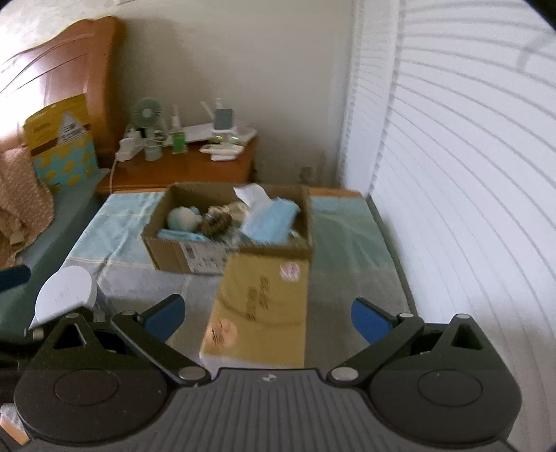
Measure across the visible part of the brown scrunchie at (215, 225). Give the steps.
True size: about 4.7 cm
Edges: (200, 229), (231, 220)
Apparent size = sqrt((231 - 200)^2 + (229 - 220)^2) = 32 px
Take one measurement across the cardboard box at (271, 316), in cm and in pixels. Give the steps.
True size: about 9.2 cm
Edges: (211, 314), (305, 318)
Apparent size = sqrt((305 - 211)^2 + (318 - 314)^2) = 94 px
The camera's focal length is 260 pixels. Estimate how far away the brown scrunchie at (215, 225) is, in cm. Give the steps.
Depth = focal length * true size / apparent size = 260 * 4.7 / 32 = 38.2 cm
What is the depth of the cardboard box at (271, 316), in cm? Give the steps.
Depth = focal length * true size / apparent size = 260 * 9.2 / 94 = 25.4 cm
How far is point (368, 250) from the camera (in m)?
0.386
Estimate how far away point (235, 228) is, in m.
0.367
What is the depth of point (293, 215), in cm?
34.8
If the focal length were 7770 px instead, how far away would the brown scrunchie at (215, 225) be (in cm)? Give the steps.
Depth = focal length * true size / apparent size = 7770 * 4.7 / 32 = 1141.2 cm
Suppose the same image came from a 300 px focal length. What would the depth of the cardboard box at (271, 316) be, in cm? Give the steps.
Depth = focal length * true size / apparent size = 300 * 9.2 / 94 = 29.4 cm
